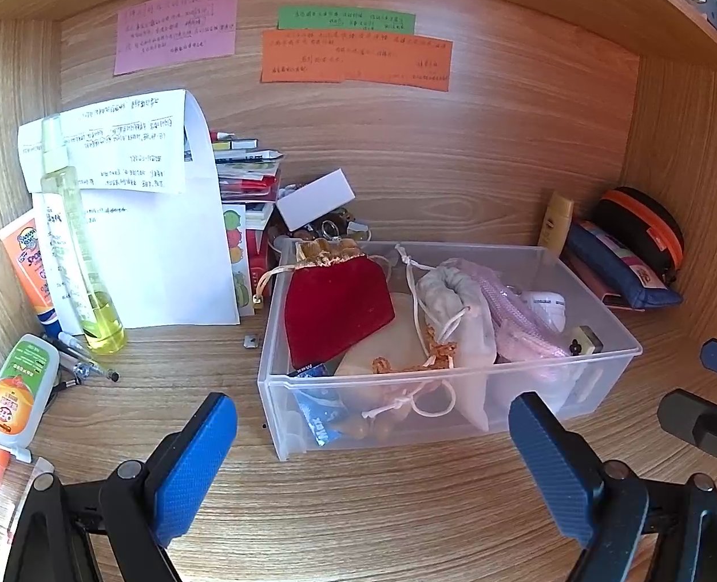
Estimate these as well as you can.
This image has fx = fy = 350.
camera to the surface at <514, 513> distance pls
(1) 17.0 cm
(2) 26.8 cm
(1)
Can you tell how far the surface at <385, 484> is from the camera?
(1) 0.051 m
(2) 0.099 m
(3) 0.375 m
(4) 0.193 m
(4)
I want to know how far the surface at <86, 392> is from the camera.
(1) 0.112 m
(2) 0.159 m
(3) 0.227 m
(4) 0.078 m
(3)
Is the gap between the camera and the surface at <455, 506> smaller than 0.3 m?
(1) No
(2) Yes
(2)
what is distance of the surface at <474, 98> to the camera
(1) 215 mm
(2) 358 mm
(2)
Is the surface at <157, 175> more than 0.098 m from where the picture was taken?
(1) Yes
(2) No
(1)
